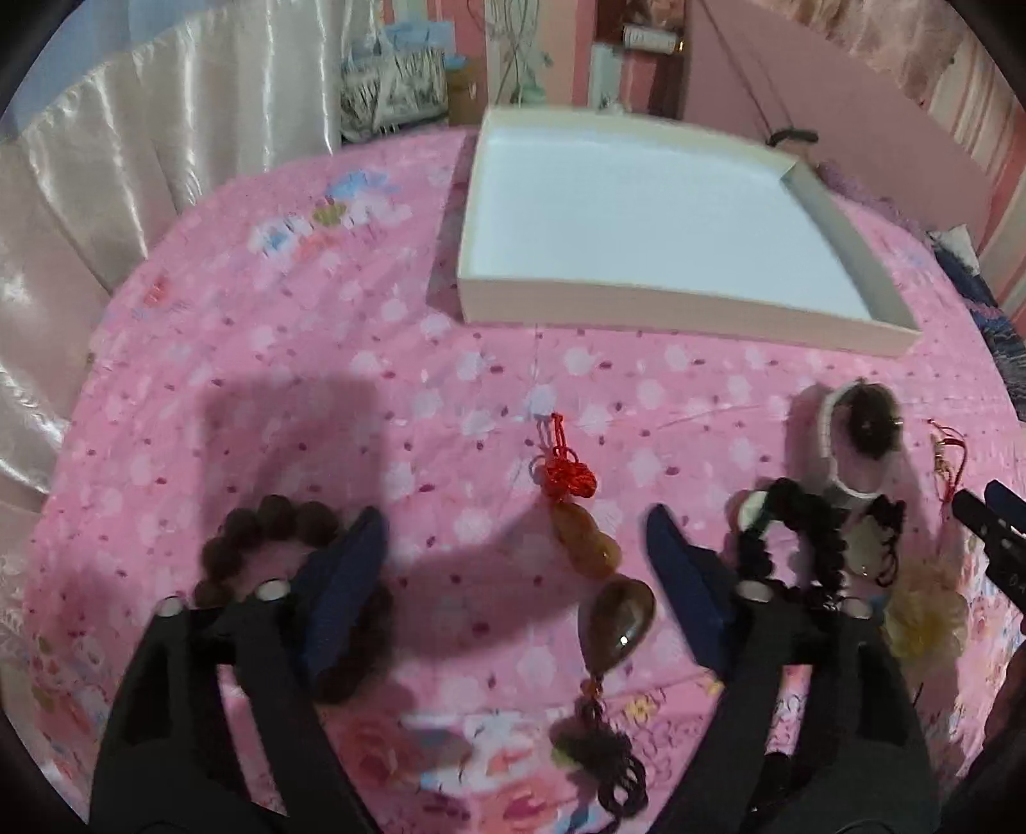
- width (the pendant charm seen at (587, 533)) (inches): 0.6
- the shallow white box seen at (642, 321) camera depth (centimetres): 19.2
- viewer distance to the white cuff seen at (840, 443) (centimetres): 16.7
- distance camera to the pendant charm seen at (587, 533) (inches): 5.7
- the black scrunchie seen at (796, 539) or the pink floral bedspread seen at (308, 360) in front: black scrunchie
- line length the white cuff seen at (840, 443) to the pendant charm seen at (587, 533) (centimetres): 16.2
